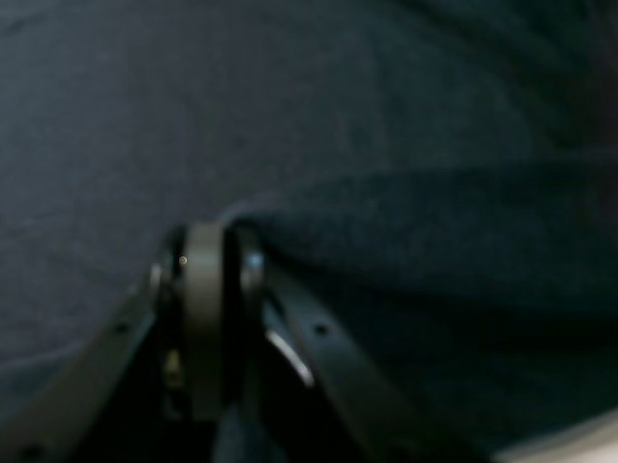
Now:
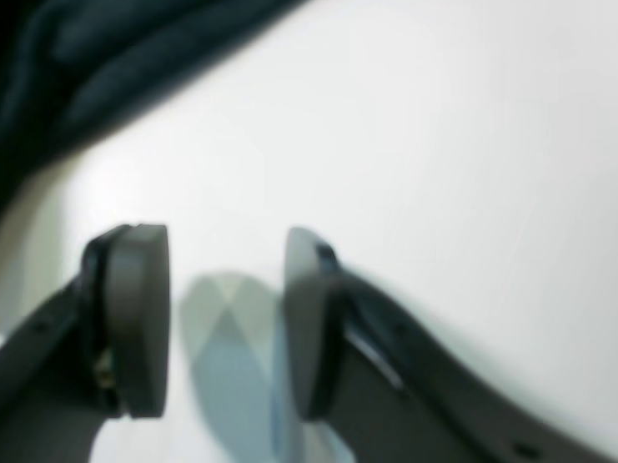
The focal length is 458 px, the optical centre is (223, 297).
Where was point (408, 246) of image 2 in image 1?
out of view
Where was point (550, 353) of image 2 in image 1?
out of view
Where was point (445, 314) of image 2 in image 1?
out of view
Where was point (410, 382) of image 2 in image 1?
on the gripper
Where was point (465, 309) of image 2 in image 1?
out of view
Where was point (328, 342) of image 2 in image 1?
on the gripper
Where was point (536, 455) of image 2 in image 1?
on the gripper
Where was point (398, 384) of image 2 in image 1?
on the gripper
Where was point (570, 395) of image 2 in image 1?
out of view
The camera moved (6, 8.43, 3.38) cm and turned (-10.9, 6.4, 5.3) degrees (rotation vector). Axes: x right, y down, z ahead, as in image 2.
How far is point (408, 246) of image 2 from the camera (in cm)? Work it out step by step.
In image 1: out of view, so can't triangulate
Depth by eye ~ 11.9 cm
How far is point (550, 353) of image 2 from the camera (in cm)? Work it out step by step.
In image 1: out of view, so can't triangulate
Depth by eye ~ 11.0 cm
